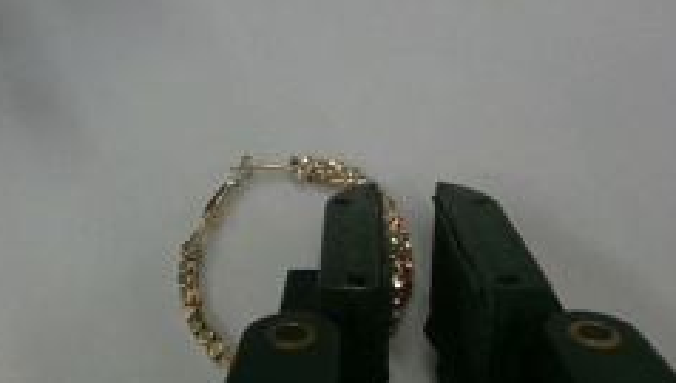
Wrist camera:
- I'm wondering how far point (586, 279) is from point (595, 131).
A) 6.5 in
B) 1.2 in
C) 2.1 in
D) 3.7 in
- B
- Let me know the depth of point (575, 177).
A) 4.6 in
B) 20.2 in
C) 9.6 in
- A
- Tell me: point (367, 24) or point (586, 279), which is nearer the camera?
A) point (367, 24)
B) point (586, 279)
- B
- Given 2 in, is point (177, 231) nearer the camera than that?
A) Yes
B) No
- B
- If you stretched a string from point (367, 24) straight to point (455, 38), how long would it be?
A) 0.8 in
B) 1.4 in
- A
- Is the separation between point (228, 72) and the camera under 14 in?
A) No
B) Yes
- B
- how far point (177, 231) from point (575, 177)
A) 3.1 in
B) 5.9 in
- A
